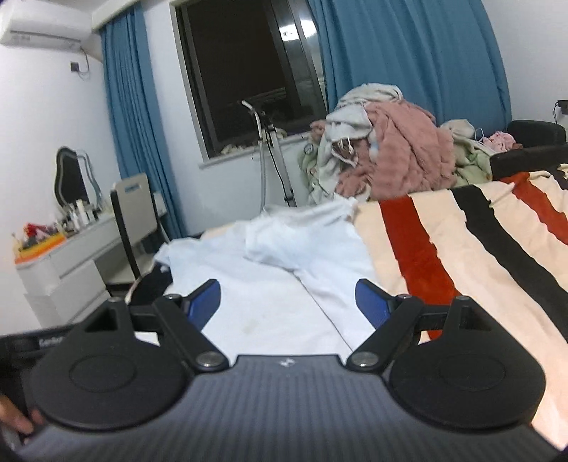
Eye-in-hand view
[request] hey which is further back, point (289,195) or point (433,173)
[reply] point (289,195)
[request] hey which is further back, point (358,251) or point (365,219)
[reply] point (365,219)
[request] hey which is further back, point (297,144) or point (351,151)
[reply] point (297,144)
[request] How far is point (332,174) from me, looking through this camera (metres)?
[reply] 1.35 m
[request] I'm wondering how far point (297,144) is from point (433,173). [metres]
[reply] 0.93 m
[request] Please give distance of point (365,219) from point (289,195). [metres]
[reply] 0.99 m
